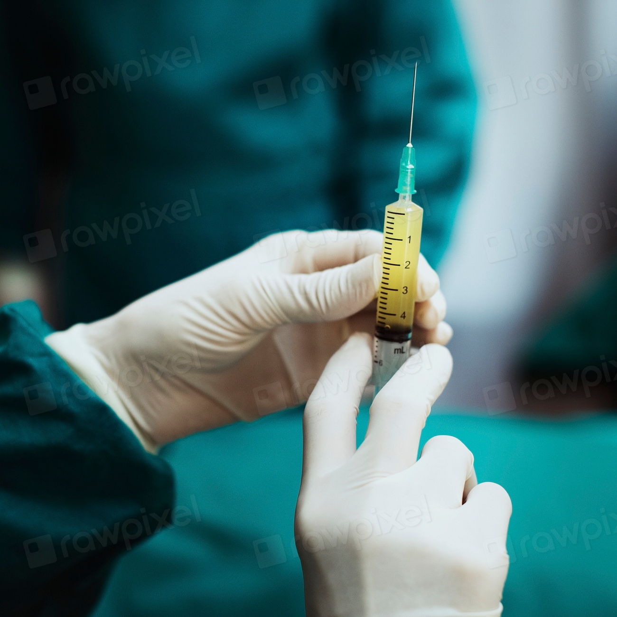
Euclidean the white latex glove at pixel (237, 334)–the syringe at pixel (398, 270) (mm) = 76
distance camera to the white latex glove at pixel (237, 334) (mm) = 347
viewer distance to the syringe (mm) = 312
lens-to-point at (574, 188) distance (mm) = 363
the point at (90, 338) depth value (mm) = 359
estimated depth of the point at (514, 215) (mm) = 371
